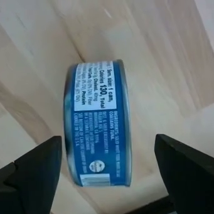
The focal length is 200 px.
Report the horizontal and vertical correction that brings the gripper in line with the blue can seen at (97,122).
9 mm left, then 15 mm up
